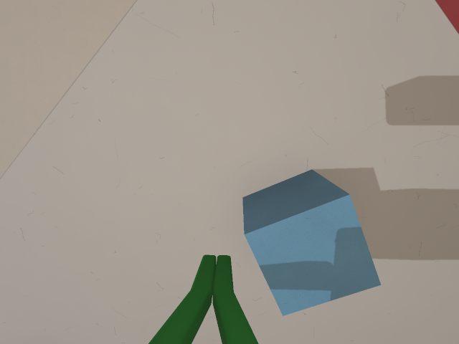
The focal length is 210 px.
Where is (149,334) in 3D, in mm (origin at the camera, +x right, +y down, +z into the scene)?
(-74, 150, 197)

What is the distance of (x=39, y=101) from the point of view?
35.10 inches

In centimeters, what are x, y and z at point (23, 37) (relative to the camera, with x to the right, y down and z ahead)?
(-80.4, -52.9, 83.6)

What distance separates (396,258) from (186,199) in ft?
0.56

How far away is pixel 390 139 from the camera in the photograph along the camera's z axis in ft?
0.48

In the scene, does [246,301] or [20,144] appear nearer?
[246,301]

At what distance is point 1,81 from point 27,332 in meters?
1.14

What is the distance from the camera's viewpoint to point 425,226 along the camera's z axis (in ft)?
0.53

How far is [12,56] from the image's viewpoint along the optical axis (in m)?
0.85

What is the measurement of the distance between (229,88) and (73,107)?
112 mm

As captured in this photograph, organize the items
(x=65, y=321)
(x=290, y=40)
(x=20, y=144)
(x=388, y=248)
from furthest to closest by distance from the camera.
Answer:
(x=20, y=144) → (x=65, y=321) → (x=388, y=248) → (x=290, y=40)

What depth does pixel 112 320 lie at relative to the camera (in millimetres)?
195

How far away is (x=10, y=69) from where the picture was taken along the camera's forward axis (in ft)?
2.85

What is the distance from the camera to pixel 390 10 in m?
0.13

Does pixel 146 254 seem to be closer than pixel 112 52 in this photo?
No

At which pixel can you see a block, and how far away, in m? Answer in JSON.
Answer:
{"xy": [307, 241], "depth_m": 0.108}

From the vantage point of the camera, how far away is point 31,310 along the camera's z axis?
19.7cm

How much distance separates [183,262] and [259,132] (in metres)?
0.12
